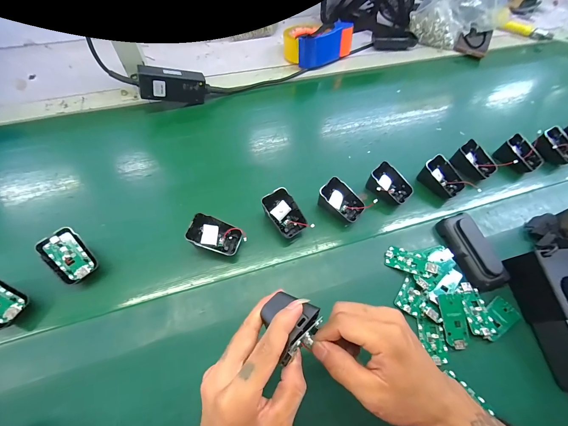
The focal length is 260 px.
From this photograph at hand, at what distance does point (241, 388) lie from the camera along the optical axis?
0.574 feet

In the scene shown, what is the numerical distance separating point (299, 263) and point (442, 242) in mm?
214

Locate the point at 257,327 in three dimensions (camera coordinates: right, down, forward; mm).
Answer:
(-22, 96, 220)

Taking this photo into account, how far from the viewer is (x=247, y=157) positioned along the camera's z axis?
23.46 inches

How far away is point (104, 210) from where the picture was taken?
0.430m

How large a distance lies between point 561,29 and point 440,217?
915 mm

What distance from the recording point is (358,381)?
0.209 metres

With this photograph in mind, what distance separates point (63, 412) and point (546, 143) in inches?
31.67

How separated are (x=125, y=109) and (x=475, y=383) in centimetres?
71.3

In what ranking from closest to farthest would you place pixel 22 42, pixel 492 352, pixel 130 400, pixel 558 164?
pixel 130 400, pixel 492 352, pixel 558 164, pixel 22 42

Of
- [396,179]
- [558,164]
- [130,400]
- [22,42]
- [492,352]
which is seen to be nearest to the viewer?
[130,400]

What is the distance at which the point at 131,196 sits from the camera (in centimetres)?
47.1

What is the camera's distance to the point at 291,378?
0.210 metres

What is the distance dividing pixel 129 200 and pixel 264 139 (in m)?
0.312

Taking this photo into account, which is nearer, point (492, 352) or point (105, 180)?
point (492, 352)

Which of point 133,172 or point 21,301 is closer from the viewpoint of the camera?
point 21,301

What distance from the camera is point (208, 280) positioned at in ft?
1.153

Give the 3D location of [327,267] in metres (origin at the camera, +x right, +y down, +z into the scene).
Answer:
(0.060, 0.075, 0.361)

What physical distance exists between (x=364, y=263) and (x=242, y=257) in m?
0.173

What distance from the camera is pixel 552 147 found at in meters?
0.470

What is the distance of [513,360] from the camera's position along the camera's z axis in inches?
12.56

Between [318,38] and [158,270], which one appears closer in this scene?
[158,270]

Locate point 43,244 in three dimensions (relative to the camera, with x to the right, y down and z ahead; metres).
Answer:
(-0.302, 0.040, 0.329)
